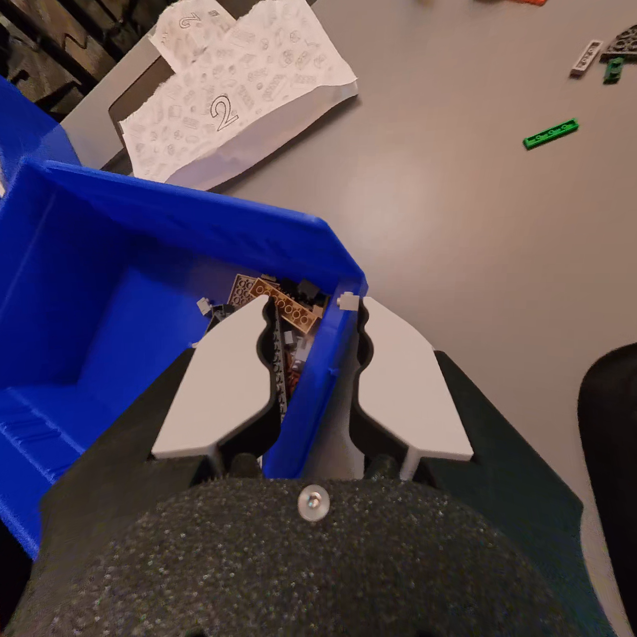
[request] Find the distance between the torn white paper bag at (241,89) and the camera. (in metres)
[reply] 0.292 m.
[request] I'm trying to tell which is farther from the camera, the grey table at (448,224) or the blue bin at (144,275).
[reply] The blue bin.
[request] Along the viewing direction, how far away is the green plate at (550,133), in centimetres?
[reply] 19.1 cm.
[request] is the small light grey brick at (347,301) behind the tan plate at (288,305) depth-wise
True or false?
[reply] False.
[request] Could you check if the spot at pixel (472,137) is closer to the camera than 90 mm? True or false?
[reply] False.
